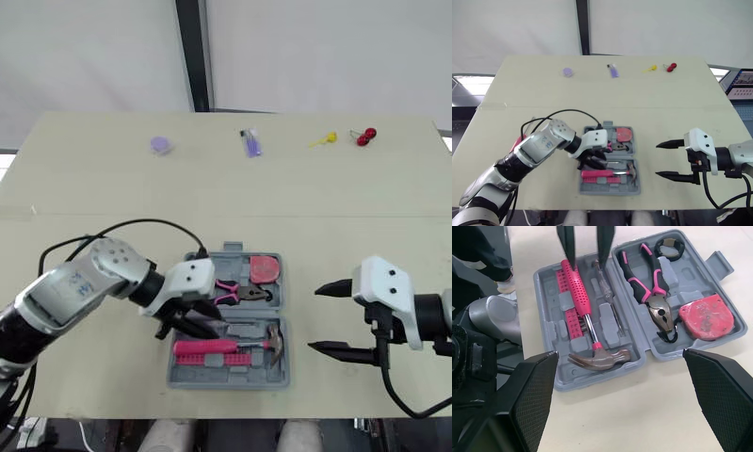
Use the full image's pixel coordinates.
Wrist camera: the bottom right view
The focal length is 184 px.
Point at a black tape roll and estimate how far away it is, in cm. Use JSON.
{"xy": [669, 247], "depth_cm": 28.8}
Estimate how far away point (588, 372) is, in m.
0.223
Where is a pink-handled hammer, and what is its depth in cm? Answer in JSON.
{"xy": [581, 296], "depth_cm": 25.0}
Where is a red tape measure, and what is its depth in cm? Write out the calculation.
Position in the image: (705, 317)
Edge pixels: (686, 328), (729, 309)
Size in the image = sqrt((729 - 686)^2 + (328 - 309)^2) = 47 px
True size: about 5.7 cm
Distance from the camera = focal length * true size / size in the image = 184 * 5.7 / 47 = 22.3 cm
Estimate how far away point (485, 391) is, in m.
0.293
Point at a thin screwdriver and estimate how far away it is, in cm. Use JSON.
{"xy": [607, 296], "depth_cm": 25.7}
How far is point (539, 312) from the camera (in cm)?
25.7
